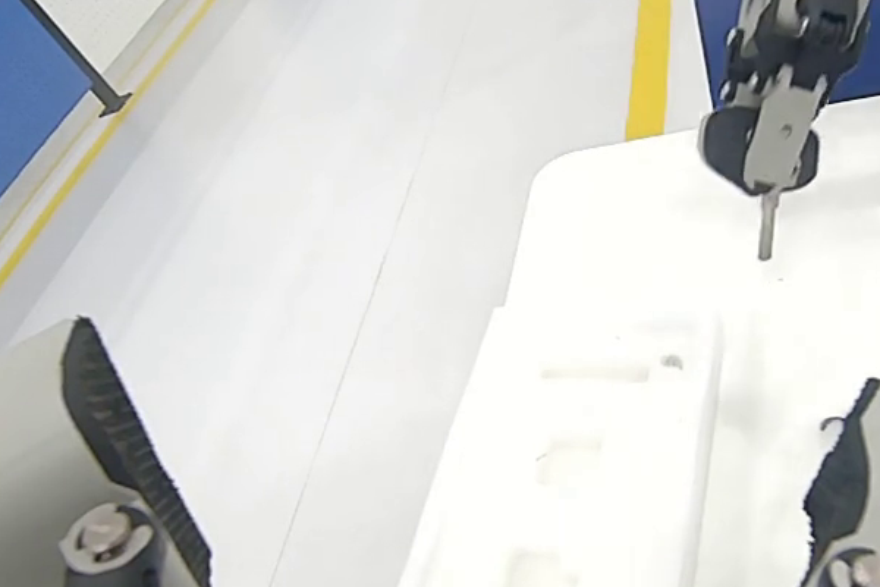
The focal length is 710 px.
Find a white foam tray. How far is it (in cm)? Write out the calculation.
Position in the image: (552, 562)
Edges: (435, 479), (702, 517)
Apparent size = √((702 - 435)² + (517 - 479)²) = 270 px
Real size ≈ 20.4 cm
Distance = focal length · real size / apparent size = 710 · 20.4 / 270 = 53.6 cm
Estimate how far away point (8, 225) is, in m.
2.85
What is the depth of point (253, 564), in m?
1.43
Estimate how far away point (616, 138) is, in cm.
180.2
